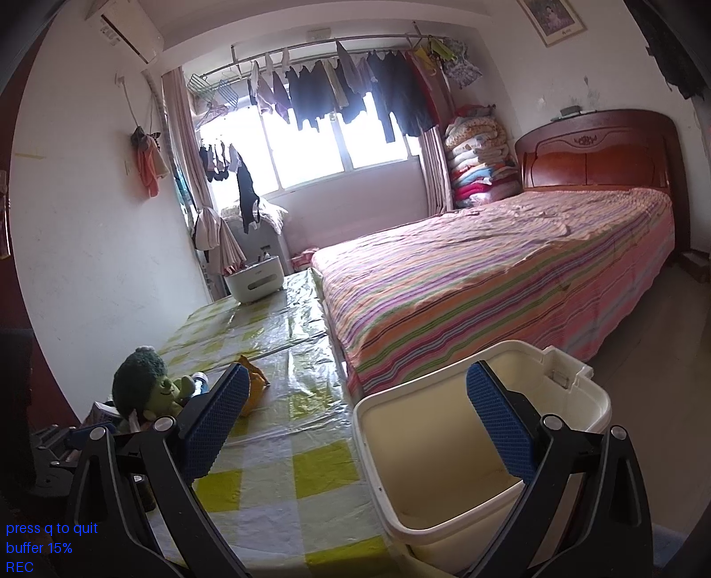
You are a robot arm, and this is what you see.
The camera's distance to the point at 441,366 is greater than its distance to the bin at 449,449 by 17 centimetres.
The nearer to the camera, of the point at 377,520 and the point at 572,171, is the point at 377,520.
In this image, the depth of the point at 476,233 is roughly 91 centimetres.
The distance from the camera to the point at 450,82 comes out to 243 centimetres.
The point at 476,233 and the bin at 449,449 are 81 centimetres apart.
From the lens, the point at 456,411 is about 28 centimetres away.
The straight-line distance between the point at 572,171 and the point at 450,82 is 194 centimetres.
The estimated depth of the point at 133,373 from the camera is 24 centimetres.
